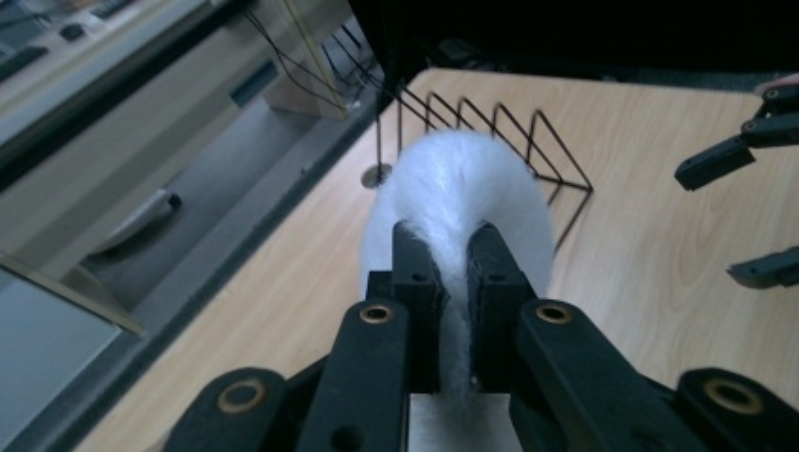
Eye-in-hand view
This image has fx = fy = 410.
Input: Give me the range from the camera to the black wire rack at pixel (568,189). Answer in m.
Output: 0.453 m
